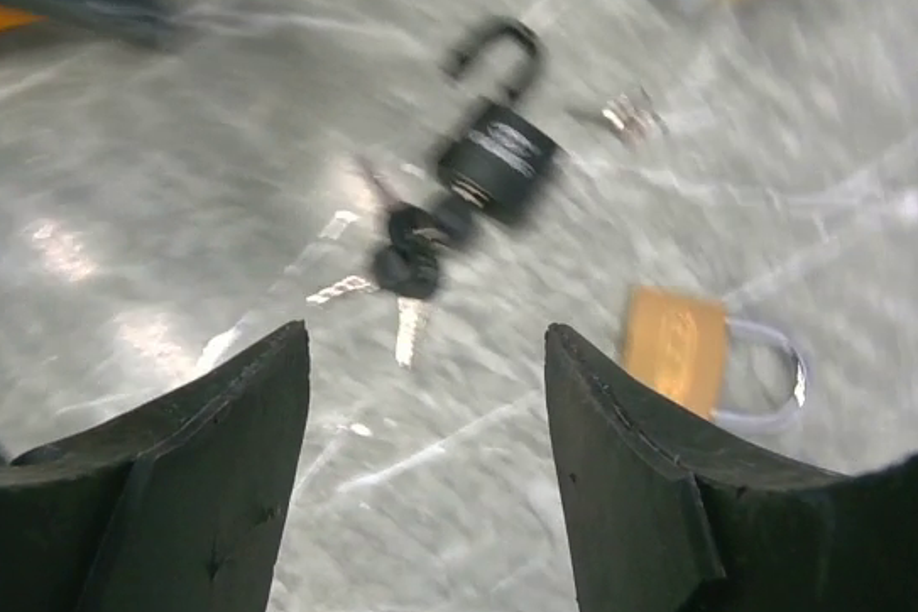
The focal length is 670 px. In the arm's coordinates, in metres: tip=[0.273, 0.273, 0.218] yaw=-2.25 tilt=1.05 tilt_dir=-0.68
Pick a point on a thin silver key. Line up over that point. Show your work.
Thin silver key: at (413, 310)
Where the gripper would land: (444, 359)
Error right in the image: about -0.017 m
Error up in the image: about 0.026 m
Image right, in the arm's axes = (cos(yaw), sin(yaw)) = (cos(-2.25), sin(-2.25)) = (-0.628, -0.778)
Image up, in the arm's axes = (-sin(yaw), cos(yaw)) = (0.778, -0.628)
Move = error right * image right + error up * image up = -0.017 * (-0.628, -0.778) + 0.026 * (0.778, -0.628) = (0.031, -0.003) m
Target = tip + move = (0.273, 0.273) + (0.031, -0.003) = (0.304, 0.270) m
Length of the move = sqrt(0.031^2 + (-0.003)^2) = 0.031 m
Already lined up (within 0.02 m)? 0.031 >= 0.02, so no
